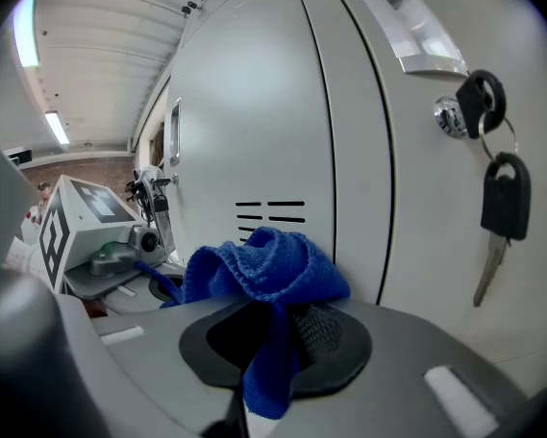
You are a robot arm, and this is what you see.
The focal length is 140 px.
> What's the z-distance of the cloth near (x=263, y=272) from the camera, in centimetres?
approx. 8.0 cm
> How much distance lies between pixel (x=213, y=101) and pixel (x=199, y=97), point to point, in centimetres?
approx. 4.1 cm
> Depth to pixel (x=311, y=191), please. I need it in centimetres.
approx. 8.5 cm
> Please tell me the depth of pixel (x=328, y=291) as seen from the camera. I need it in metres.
approx. 0.084 m
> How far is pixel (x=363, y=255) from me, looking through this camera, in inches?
approx. 2.9 in
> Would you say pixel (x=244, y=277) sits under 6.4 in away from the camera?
yes
